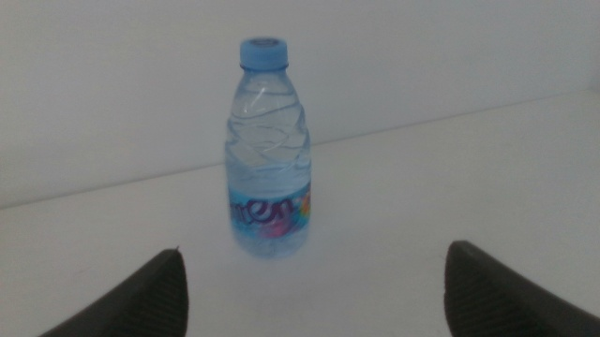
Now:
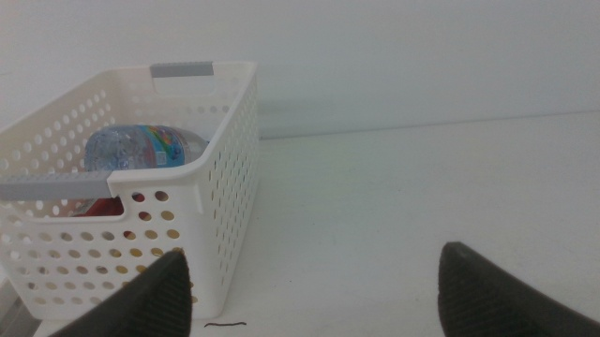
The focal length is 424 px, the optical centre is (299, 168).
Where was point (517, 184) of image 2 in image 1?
[340, 258]
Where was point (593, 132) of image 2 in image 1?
[421, 156]
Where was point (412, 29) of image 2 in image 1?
[182, 32]
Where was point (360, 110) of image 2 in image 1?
[125, 152]
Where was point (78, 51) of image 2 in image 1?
out of view
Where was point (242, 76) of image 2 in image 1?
out of view
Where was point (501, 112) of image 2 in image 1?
[318, 137]
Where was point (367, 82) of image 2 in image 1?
[127, 111]
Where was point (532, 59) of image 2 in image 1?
[348, 70]
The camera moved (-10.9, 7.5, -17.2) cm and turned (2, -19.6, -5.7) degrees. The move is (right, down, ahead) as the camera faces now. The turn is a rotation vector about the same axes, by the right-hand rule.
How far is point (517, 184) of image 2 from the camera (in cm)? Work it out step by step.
In image 1: (340, 258)
Lens distortion: small
Corrected for the turn = (340, 258) rotated by (-2, 19.6, 5.7) degrees = (487, 295)
Disparity in y = 295 - 184 = 111 px
Pixels from centre = 295 - 168 = 127 px
Depth = (focal length * move down - pixels from centre * move ahead) / disparity = (424 * 7.5 - 127 * (-17.2)) / 111 = (3180 - (-2184.4)) / 111 = 5364.4 / 111 = 48.3 cm
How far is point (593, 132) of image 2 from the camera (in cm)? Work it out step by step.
In image 1: (421, 156)
Lens distortion: small
Corrected for the turn = (421, 156) rotated by (-2, 19.6, 5.7) degrees = (603, 193)
Disparity in y = 193 - 132 = 61 px
Pixels from centre = 193 - 168 = 25 px
Depth = (focal length * move down - pixels from centre * move ahead) / disparity = (424 * 7.5 - 25 * (-17.2)) / 61 = (3180 - (-430)) / 61 = 3610 / 61 = 59.2 cm
